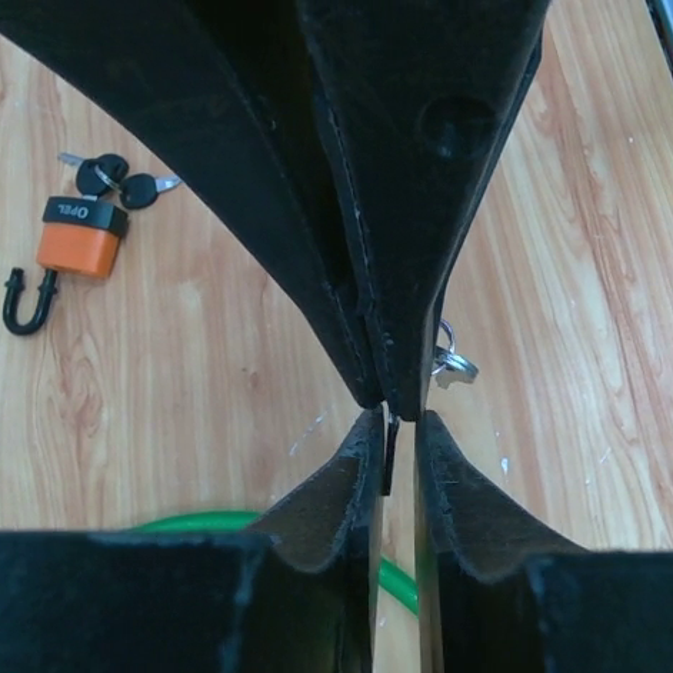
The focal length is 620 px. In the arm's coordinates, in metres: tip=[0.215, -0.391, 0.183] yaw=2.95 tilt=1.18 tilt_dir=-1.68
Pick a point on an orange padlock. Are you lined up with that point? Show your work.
Orange padlock: pixel (82, 247)
Going straight down, the gripper lands at: (401, 421)
Error right in the image ≈ -0.216 m
Error up in the image ≈ 0.127 m
Image right, in the arm's axes = (cos(yaw), sin(yaw)) = (cos(2.95), sin(2.95)) = (-0.982, 0.190)
Image up, in the arm's axes = (-sin(yaw), cos(yaw)) = (-0.190, -0.982)
Move = error right * image right + error up * image up = -0.216 * (-0.982, 0.190) + 0.127 * (-0.190, -0.982) = (0.188, -0.166) m
Target = tip + move = (0.215, -0.391) + (0.188, -0.166) = (0.403, -0.557) m
Length of the move = sqrt(0.188^2 + (-0.166)^2) = 0.251 m
Lined up (within 0.02 m)? 0.251 >= 0.02, so no
